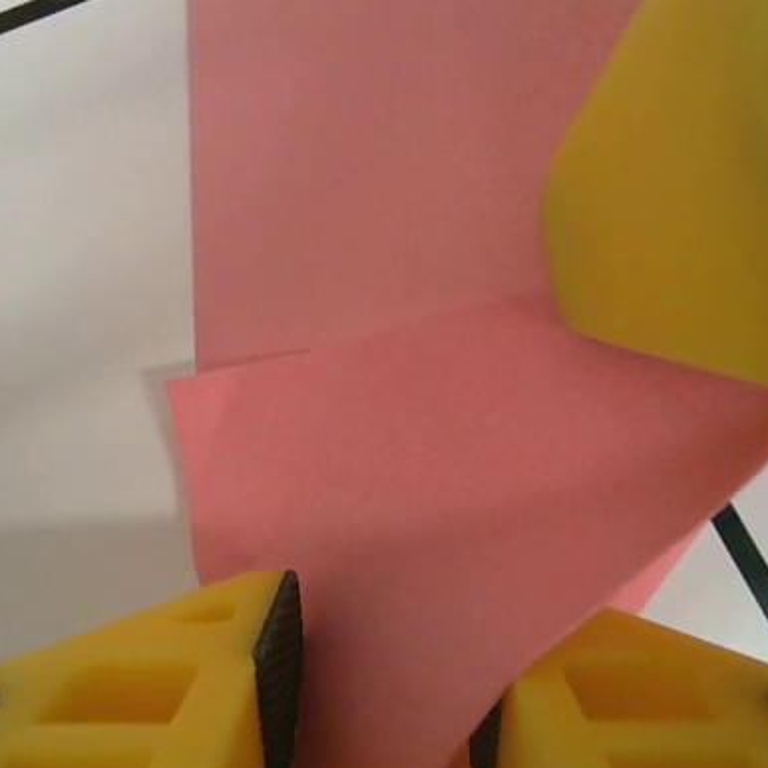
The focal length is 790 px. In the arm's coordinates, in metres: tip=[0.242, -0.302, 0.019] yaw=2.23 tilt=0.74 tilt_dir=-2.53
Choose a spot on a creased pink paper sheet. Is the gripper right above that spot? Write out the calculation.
Creased pink paper sheet: pixel (464, 474)
Going straight down, the gripper lands at: (382, 607)
Offset right in the picture ≈ 0.009 m
Offset up in the picture ≈ 0.015 m
Picture right, in the arm's axes = (cos(yaw), sin(yaw)) = (cos(2.23), sin(2.23)) = (-0.612, 0.790)
Picture up, in the arm's axes = (-sin(yaw), cos(yaw)) = (-0.790, -0.612)
Move = offset right × picture right + offset up × picture up = 0.009 × (-0.612, 0.790) + 0.015 × (-0.790, -0.612) = (-0.017, -0.002) m
Goal = tip + move = (0.242, -0.302) + (-0.017, -0.002) = (0.225, -0.304) m
Distance to move = √((-0.017)² + (-0.002)²) = 0.017 m
Lined up (within 0.02 m)? 0.017 < 0.02, so yes
